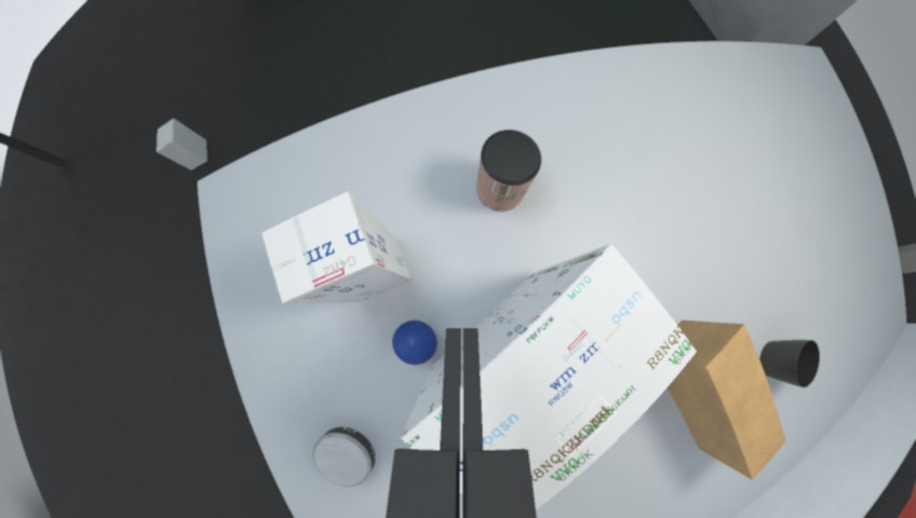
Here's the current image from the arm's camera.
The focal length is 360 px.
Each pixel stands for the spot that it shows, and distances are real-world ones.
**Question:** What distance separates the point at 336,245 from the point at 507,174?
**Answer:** 19.2 cm.

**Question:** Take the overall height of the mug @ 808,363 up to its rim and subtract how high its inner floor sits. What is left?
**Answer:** 9.4 cm.

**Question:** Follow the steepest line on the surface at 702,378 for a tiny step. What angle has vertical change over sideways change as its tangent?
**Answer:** 90°.

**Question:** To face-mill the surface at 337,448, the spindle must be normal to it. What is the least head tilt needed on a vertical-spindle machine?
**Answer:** 0°.

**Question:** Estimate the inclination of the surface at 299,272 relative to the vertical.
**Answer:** 90°.

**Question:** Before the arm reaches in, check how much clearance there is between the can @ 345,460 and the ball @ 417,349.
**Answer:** 13.0 cm.

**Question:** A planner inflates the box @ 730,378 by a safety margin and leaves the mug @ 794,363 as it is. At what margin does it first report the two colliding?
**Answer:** 9.5 cm.

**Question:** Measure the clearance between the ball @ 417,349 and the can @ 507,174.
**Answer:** 17.2 cm.

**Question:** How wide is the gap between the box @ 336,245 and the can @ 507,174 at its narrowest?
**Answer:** 12.3 cm.

